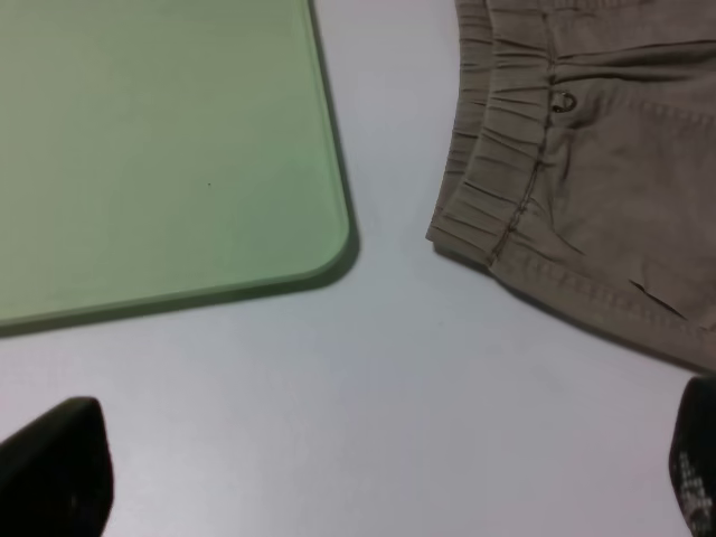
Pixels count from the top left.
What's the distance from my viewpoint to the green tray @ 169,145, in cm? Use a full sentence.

Measured from the camera, the green tray @ 169,145 is 46.3cm away.

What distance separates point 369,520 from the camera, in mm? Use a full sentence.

Point 369,520 sits 333mm from the camera.

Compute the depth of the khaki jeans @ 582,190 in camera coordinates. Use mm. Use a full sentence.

Along the camera's viewing axis, the khaki jeans @ 582,190 is 397mm out.

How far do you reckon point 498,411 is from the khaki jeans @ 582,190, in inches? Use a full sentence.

The segment joining point 498,411 and the khaki jeans @ 582,190 has a length of 5.4in.

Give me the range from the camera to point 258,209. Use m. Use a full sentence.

Point 258,209 sits 0.432m from the camera.

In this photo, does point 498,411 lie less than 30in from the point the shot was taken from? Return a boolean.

true

